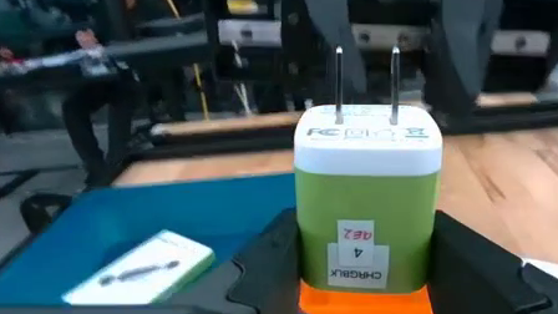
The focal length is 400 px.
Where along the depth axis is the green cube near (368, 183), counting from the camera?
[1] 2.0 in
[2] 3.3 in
2
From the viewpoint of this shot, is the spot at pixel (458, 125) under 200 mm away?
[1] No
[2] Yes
1
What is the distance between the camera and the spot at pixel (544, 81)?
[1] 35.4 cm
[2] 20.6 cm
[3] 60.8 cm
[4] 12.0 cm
2
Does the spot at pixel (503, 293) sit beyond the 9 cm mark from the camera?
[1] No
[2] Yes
1
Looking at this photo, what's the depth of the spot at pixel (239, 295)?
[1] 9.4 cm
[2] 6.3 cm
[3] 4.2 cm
2
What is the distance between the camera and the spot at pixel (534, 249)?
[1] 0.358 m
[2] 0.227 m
1
